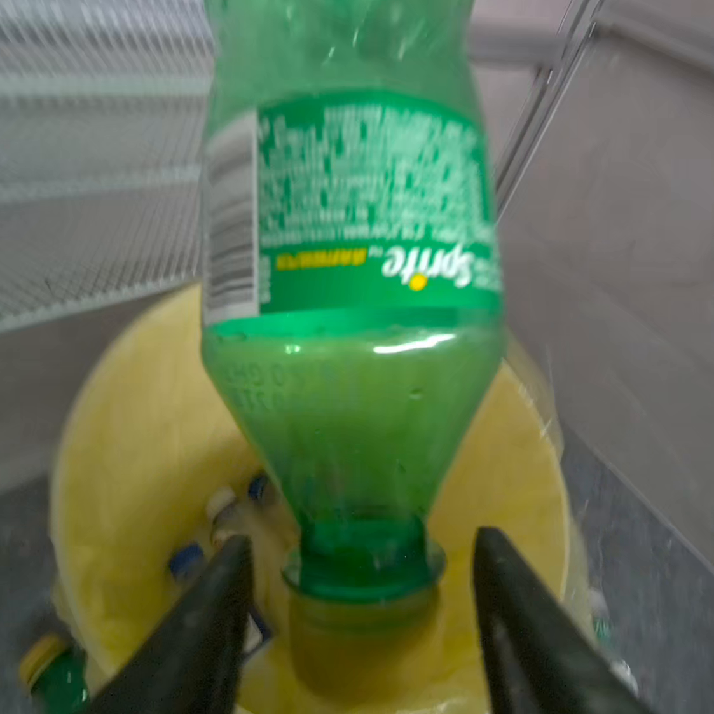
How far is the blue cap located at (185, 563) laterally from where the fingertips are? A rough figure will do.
left 16 centimeters
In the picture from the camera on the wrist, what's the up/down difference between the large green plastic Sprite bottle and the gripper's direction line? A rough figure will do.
up 8 centimeters
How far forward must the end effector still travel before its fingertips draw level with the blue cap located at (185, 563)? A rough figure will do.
about 20 centimeters
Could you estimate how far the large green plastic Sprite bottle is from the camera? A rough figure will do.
about 7 centimeters
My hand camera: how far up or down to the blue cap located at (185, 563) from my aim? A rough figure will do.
down 28 centimeters
